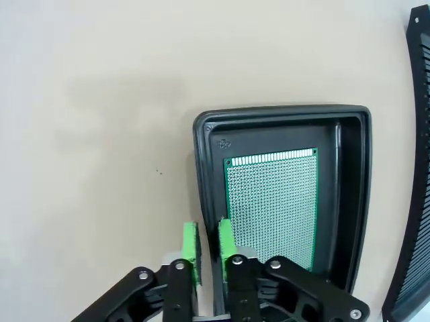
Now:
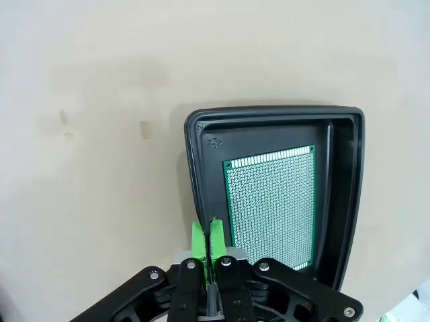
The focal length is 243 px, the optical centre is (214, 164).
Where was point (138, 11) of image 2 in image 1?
out of view
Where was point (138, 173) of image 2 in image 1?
out of view
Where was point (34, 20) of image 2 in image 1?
out of view
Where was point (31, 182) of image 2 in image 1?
out of view
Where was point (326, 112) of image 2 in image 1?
moved
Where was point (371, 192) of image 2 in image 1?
[136, 253]
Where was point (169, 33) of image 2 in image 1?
out of view
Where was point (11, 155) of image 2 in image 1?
out of view
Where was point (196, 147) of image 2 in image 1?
moved
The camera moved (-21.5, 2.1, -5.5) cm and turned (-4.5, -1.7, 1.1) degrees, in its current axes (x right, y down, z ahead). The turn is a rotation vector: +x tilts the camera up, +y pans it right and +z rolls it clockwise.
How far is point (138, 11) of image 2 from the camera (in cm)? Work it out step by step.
In image 1: out of view, so can't triangulate
Depth ≈ 13.5 cm
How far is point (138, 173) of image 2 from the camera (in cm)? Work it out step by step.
In image 1: out of view, so can't triangulate
Depth ≈ 15.9 cm
